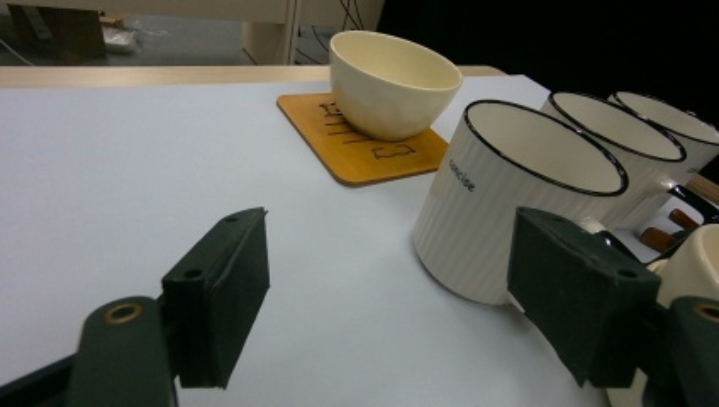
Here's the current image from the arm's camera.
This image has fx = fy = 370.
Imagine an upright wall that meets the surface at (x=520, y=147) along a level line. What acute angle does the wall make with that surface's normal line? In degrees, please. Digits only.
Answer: 81
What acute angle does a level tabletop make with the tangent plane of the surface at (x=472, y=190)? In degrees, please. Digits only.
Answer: 89
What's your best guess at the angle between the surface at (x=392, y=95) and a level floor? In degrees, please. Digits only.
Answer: 77
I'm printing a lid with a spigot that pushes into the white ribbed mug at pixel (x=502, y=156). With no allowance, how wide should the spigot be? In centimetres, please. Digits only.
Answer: 8.3
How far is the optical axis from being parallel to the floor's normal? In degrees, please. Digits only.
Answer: 51
